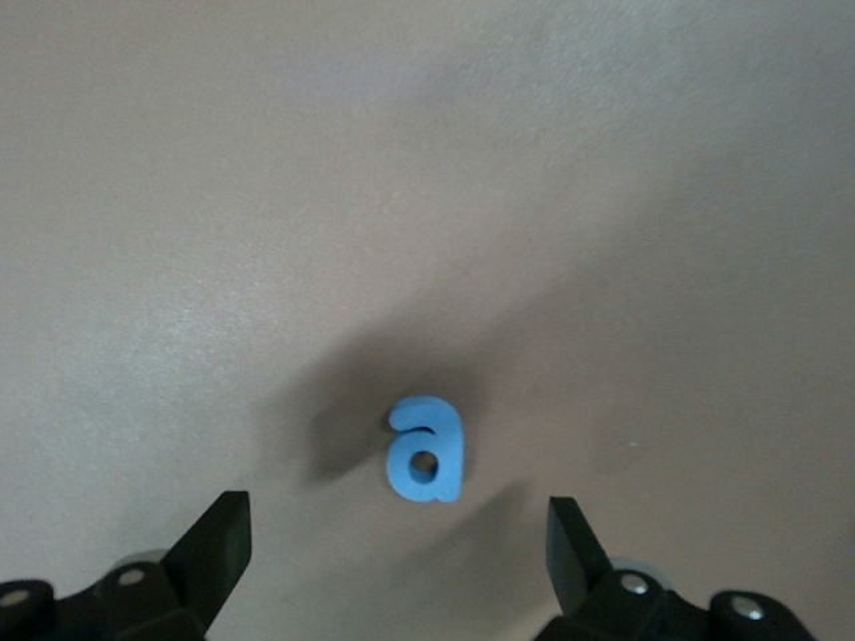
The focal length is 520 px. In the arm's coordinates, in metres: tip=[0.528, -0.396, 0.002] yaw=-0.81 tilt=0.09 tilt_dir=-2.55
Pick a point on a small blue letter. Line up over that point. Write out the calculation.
Small blue letter: pixel (426, 450)
Going straight down, the gripper lands at: (401, 506)
Error right in the picture ~ 0.009 m
Error up in the picture ~ 0.021 m
Picture right, in the arm's axes = (cos(yaw), sin(yaw)) = (cos(-0.81), sin(-0.81)) = (0.689, -0.724)
Picture up, in the arm's axes = (-sin(yaw), cos(yaw)) = (0.724, 0.689)
Move = error right * picture right + error up * picture up = 0.009 * (0.689, -0.724) + 0.021 * (0.724, 0.689) = (0.021, 0.008) m
New position = tip + move = (0.528, -0.396) + (0.021, 0.008) = (0.549, -0.388) m
Distance to move = sqrt(0.021**2 + 0.008**2) = 0.022 m
Lined up before the move (within 0.02 m)? 0.022 >= 0.02, so no
